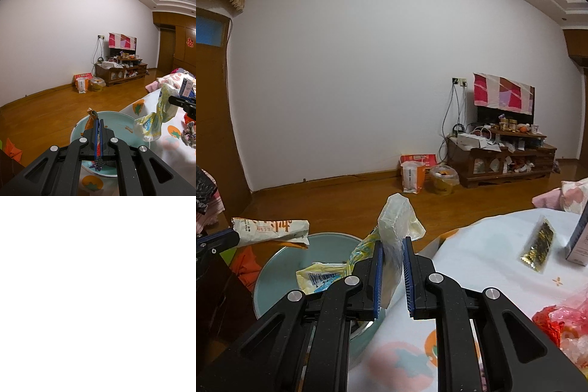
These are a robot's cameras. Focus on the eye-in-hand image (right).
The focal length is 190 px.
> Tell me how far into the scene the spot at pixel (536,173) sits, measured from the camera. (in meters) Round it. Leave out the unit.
1.75
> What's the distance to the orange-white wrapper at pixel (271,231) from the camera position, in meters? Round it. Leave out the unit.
0.21
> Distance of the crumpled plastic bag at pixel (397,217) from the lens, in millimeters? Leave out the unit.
115
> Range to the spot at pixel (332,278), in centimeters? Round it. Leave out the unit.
15
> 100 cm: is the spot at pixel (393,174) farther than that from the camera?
yes
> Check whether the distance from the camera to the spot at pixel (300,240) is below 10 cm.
no
